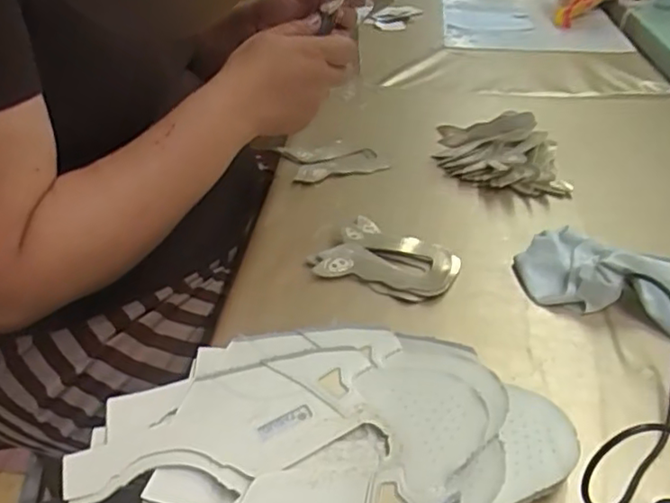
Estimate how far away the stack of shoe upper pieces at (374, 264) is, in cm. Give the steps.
Endpoints: (310, 256), (445, 292)
Physical span ≈ 12.2 cm
Span in the image = √((445 - 310)² + (292 - 256)²) = 140 px
Focal length ≈ 620 px
Distance from the camera = focal length × physical span / span in the image = 620 × 12.2 / 140 = 54.0 cm
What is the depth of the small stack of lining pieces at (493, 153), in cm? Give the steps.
Endpoints: (431, 156), (555, 155)
Physical span ≈ 13.1 cm
Span in the image = √((555 - 431)² + (156 - 155)²) = 124 px
Distance from the camera = focal length × physical span / span in the image = 620 × 13.1 / 124 = 65.5 cm
